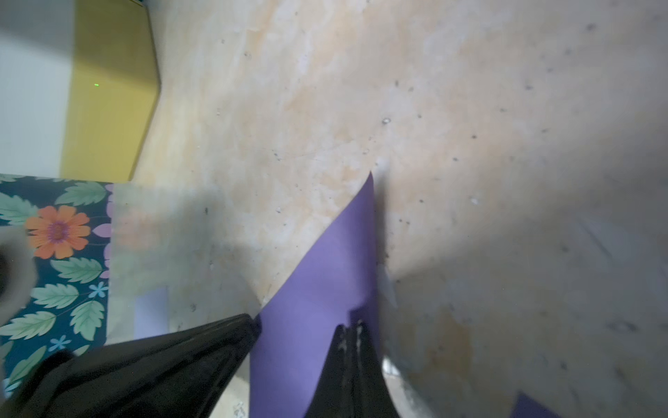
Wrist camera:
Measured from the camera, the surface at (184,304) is 23 cm away.
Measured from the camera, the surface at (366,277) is 10 cm away.
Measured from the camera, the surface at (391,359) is 10 cm away.
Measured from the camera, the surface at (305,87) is 14 cm away.
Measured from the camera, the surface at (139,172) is 38 cm away.
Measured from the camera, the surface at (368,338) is 8 cm away.
